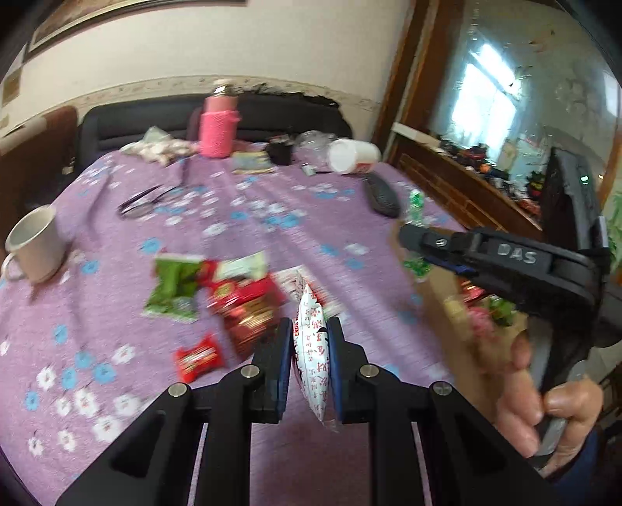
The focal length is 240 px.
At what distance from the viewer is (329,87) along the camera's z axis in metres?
1.409

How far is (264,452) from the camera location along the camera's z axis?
12.3 centimetres

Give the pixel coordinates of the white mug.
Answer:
(34, 244)

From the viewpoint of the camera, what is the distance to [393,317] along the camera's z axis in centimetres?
24.3

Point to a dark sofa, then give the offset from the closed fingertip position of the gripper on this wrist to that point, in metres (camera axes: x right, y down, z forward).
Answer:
[128,120], offset (-1.069, -0.866, 0.784)

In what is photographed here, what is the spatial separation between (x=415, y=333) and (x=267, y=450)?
0.612 feet

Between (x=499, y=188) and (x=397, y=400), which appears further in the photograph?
(x=499, y=188)

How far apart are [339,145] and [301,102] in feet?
3.635

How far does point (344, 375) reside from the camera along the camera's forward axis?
0.077 meters

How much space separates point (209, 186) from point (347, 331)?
0.327m

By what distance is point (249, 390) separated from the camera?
0.072 m

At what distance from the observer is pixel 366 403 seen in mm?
67

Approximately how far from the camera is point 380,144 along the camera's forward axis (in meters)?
1.552

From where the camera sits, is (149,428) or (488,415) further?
(488,415)

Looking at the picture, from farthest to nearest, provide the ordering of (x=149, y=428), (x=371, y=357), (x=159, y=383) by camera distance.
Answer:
(x=371, y=357) → (x=159, y=383) → (x=149, y=428)

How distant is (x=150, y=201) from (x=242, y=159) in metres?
0.239

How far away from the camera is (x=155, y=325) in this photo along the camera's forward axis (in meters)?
0.175

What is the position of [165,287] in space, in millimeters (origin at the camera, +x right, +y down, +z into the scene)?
(-125, 22, 180)

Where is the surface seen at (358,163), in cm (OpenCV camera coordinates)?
(11.1, -22.5, 50.6)
